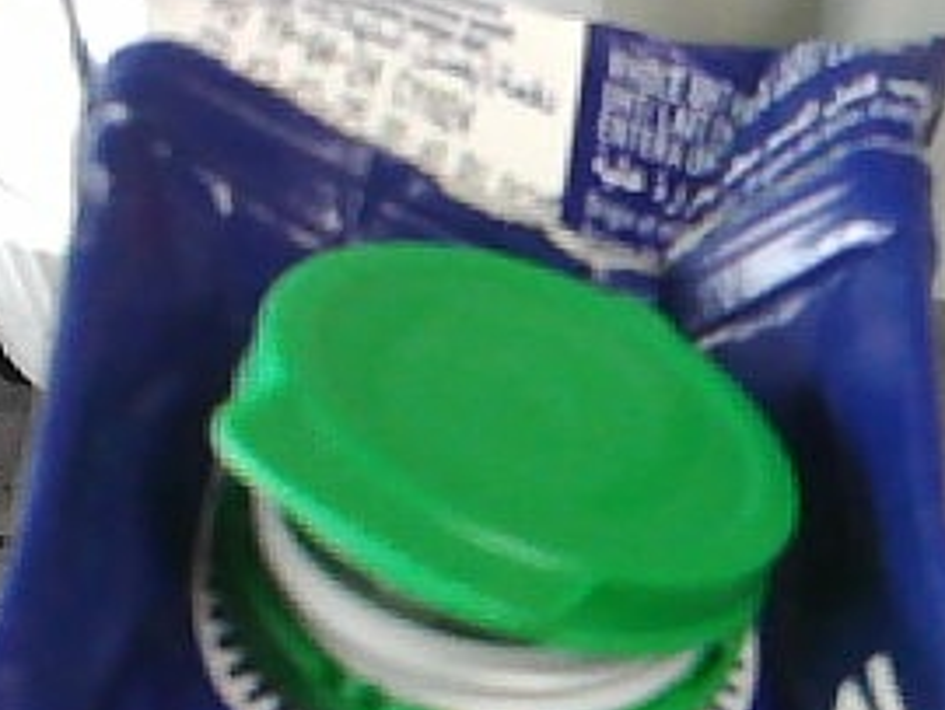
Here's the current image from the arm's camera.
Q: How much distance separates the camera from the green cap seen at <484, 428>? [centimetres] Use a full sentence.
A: The green cap seen at <484, 428> appears at a camera distance of 8 cm.
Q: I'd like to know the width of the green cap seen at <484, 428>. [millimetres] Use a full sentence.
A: The width across the green cap seen at <484, 428> works out to 26 mm.
